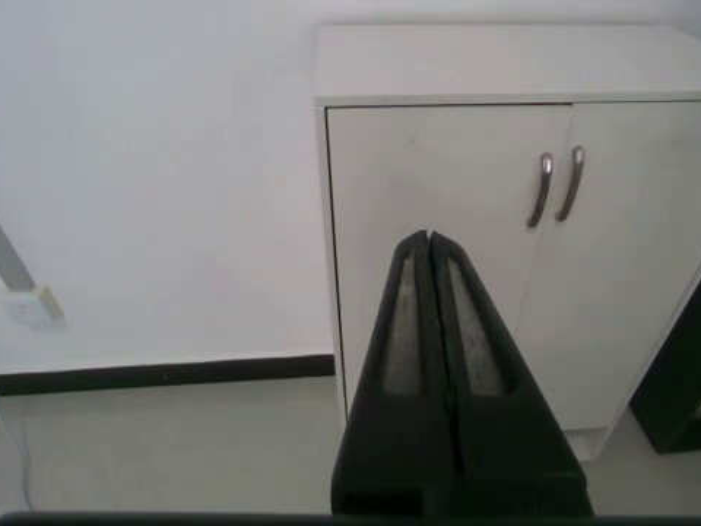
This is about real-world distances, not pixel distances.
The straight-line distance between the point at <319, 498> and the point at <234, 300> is 42.4cm.
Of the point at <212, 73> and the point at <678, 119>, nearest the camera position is the point at <678, 119>.
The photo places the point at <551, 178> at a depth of 49.5cm.
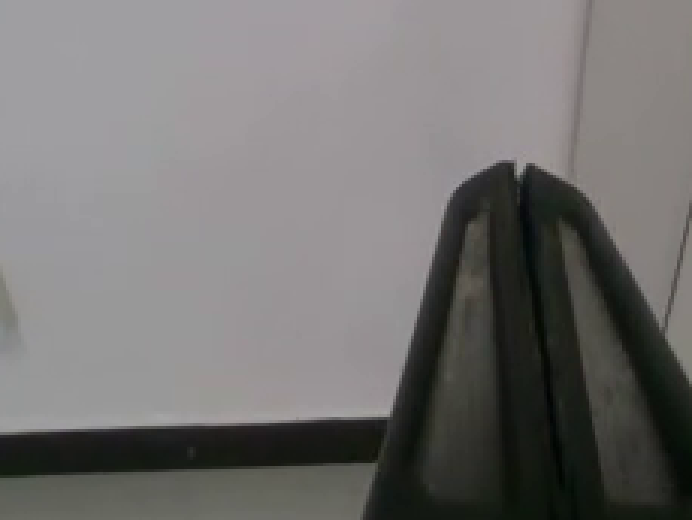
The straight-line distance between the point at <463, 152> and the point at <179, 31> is 26.1cm.
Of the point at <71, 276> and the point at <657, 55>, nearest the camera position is the point at <657, 55>.
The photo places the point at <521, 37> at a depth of 79.3cm.
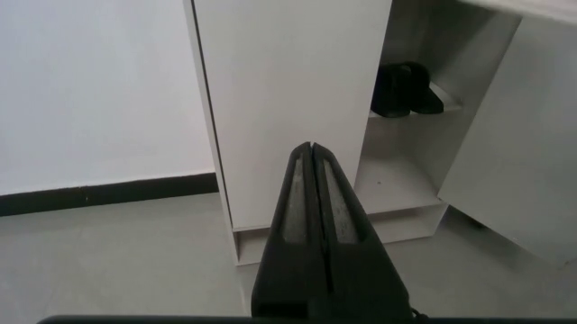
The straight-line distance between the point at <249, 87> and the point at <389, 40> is 45.9cm.
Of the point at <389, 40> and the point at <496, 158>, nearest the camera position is the point at <496, 158>.
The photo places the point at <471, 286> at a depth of 67.7cm.
